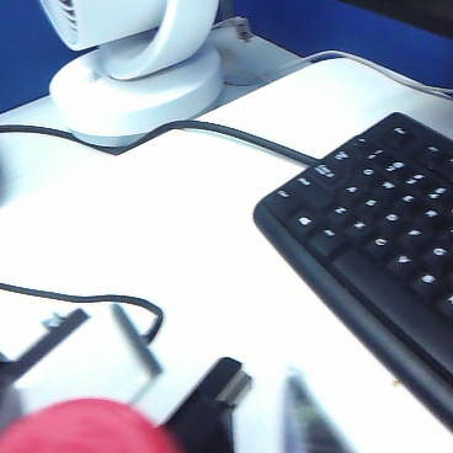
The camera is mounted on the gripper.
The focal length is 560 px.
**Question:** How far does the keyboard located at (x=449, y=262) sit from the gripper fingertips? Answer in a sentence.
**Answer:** The gap is 28.6cm.

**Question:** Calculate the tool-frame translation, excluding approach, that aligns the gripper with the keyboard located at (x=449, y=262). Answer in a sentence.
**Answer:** The gripper should go 15.1cm right and 14.2cm down.

